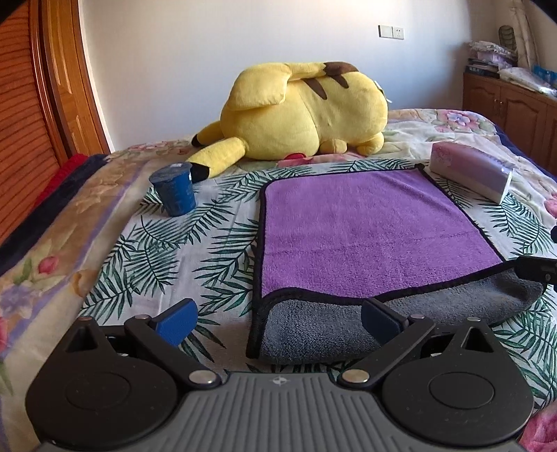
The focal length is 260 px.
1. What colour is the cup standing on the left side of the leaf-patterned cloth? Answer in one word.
Blue
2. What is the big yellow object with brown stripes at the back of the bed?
It is a plush toy lying on its front.
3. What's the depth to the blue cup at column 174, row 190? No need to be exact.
347 millimetres
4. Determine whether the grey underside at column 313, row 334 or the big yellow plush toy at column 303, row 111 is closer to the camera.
The grey underside
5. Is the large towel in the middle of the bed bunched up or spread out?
It is spread out, with its near edge folded over.
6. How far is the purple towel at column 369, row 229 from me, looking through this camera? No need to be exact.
294 millimetres
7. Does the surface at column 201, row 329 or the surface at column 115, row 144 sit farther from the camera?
The surface at column 115, row 144
